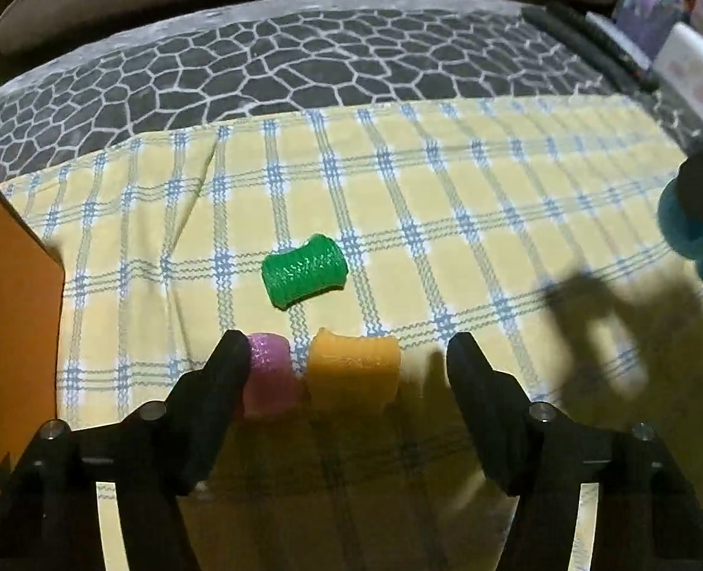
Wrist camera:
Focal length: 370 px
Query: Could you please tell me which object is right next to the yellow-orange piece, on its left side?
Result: The pink piece
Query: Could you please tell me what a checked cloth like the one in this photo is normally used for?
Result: Covering a table
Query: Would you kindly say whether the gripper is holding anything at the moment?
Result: The gripper's jaws are open and it does not appear to be holding anything.
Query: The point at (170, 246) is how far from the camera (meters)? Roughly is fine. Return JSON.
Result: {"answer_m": 0.16}
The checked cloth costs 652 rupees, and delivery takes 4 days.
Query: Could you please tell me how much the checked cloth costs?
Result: 652 rupees
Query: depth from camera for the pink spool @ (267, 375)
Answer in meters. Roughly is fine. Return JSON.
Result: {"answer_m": 0.12}
